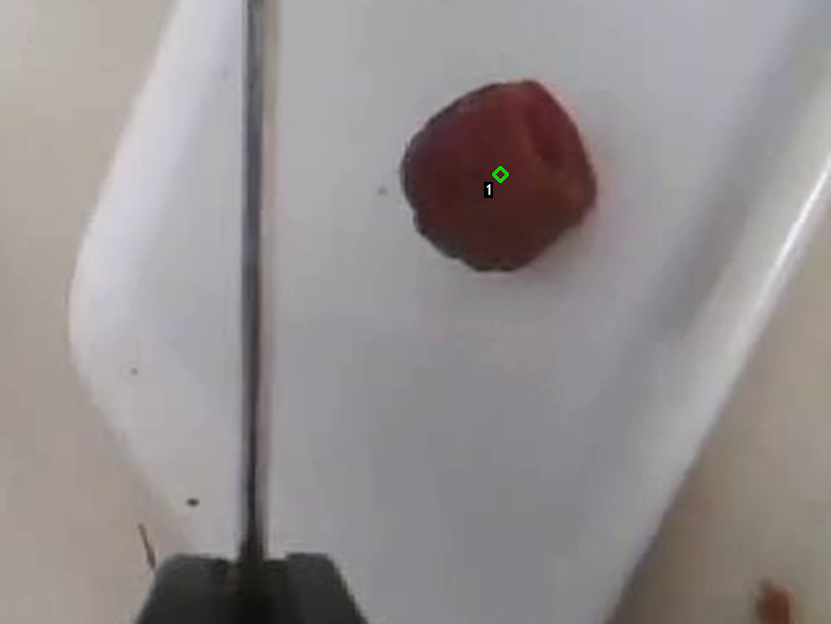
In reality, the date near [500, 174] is three centimetres wide.
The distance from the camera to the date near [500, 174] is eighteen centimetres.
